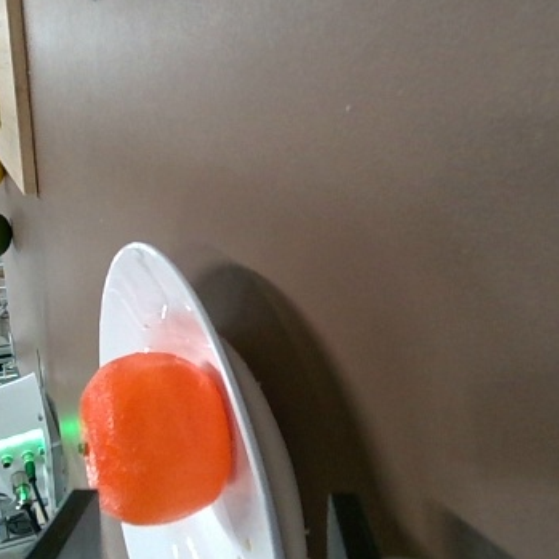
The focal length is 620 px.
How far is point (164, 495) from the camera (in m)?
0.25
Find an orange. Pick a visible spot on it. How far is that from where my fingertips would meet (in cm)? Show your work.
Where the fingertips would meet: at (216, 523), depth ≈ 16.4 cm
Orange: at (154, 415), depth ≈ 24.7 cm
Ahead = object depth − fingertip depth = 24.7 − 16.4 = 8.3 cm
Right of the fingertips ≈ -3.0 cm
Down from the fingertips ≈ -1.3 cm
Total distance = √(ahead² + right² + down²) = √(8.3² + (-3.0)² + (-1.3)²) = 8.9 cm
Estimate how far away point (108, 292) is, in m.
0.32
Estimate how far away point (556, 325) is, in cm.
11.8
